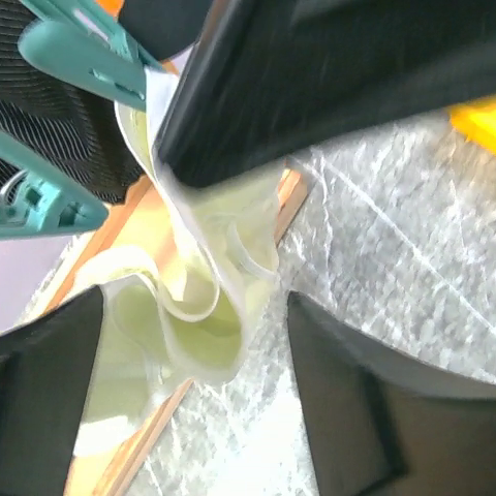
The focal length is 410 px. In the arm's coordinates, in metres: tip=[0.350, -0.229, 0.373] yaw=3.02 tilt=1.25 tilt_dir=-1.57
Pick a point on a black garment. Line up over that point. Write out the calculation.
Black garment: at (36, 134)
Where the gripper would land: (313, 366)
Error right in the picture ≈ -0.197 m
Error up in the picture ≈ 0.183 m
Picture right, in the arm's axes = (cos(yaw), sin(yaw)) = (cos(3.02), sin(3.02)) = (-0.993, 0.121)
Picture up, in the arm's axes = (-sin(yaw), cos(yaw)) = (-0.121, -0.993)
Move = error right × picture right + error up × picture up = -0.197 × (-0.993, 0.121) + 0.183 × (-0.121, -0.993) = (0.173, -0.206) m
New position = tip + move = (0.350, -0.229) + (0.173, -0.206) = (0.523, -0.435) m
Length of the move = √(0.173² + (-0.206)²) = 0.269 m
Lined up to begin with (within 0.02 m)? 0.269 ≥ 0.02, so no
